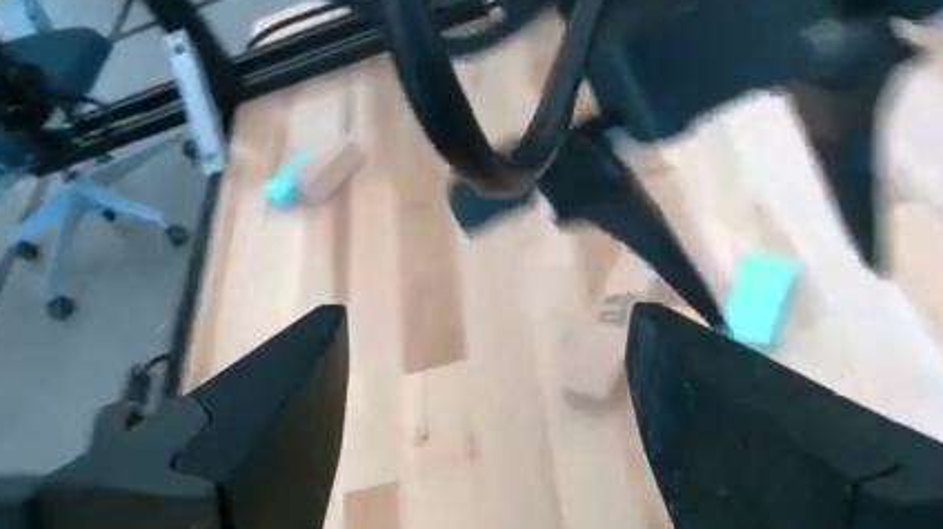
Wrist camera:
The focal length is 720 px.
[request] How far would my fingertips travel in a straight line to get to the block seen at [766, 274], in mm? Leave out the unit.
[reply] 381
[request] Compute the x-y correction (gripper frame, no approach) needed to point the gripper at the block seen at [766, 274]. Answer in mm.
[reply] 197 to the right, 130 down
